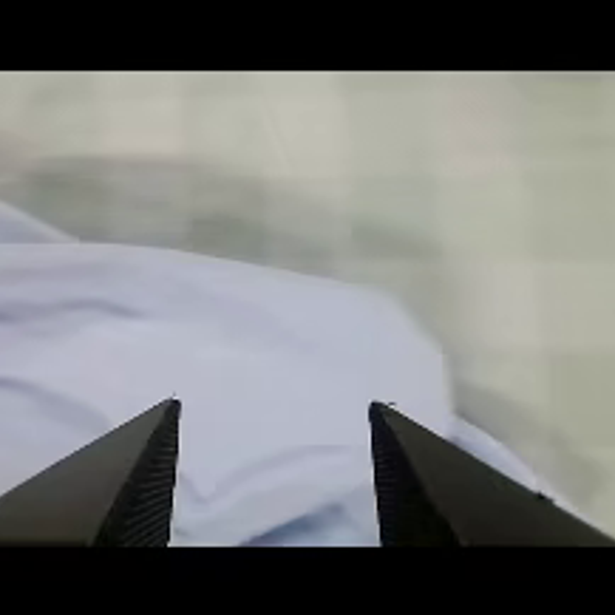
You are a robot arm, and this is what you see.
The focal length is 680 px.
Along the viewing direction, how far away is point (60, 352)?
(A) 31.4 cm (B) 49.6 cm
(A) 31.4 cm
What is the true 3D distance from point (457, 137) to point (460, 168)?
(A) 2.8 cm (B) 1.4 cm
(B) 1.4 cm
Would you say point (26, 364) lies more than 64 cm from where the camera is?
(A) Yes (B) No
(B) No
Estimate the real-world distance between point (60, 352) and point (26, 364).
1.7 cm
Depth estimate for point (318, 270), please.
(A) 48.4 cm (B) 31.5 cm (C) 74.2 cm (D) 20.5 cm
(B) 31.5 cm
Estimate depth: point (579, 471).
(A) 14.4 cm (B) 61.7 cm (C) 29.8 cm
(C) 29.8 cm
Quick one: depth of point (281, 423)?
(A) 30.5 cm (B) 16.3 cm
(A) 30.5 cm
